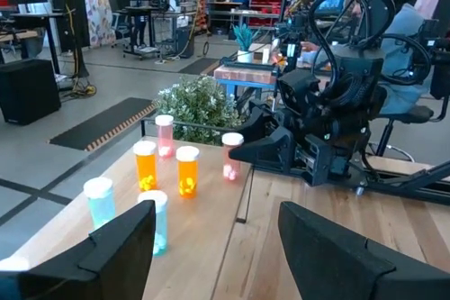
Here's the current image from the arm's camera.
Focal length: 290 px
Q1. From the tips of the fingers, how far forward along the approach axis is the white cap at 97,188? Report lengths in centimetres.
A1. 16

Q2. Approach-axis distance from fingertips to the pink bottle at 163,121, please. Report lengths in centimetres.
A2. 33

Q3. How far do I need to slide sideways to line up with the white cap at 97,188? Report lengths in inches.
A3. left 4

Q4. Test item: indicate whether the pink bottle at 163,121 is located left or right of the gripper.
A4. left

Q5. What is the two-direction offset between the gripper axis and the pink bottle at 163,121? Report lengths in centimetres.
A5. left 6, down 3

